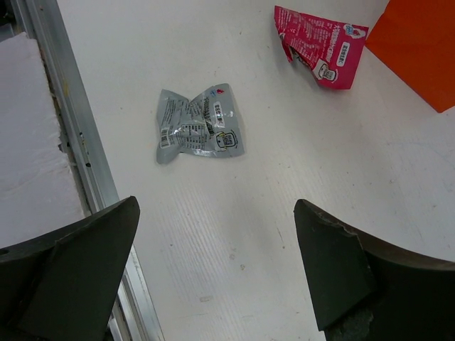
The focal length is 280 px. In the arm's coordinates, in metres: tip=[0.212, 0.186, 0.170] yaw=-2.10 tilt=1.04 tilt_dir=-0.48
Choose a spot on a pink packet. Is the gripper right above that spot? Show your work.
Pink packet: at (328, 45)
Where the gripper would land: (234, 211)
Gap right in the image ≈ 0.104 m
Gap up in the image ≈ 0.180 m
Image right, in the arm's axes = (cos(yaw), sin(yaw)) = (cos(-2.10), sin(-2.10)) = (-0.505, -0.863)
Image up, in the arm's axes = (-sin(yaw), cos(yaw)) = (0.863, -0.505)
Move = gap right · image right + gap up · image up = 0.104 · (-0.505, -0.863) + 0.180 · (0.863, -0.505) = (0.103, -0.181) m
Target = tip + move = (0.212, 0.186) + (0.103, -0.181) = (0.315, 0.005) m
Distance to move = √(0.103² + (-0.181)²) = 0.208 m
Lined up (within 0.02 m)? 0.208 ≥ 0.02, so no
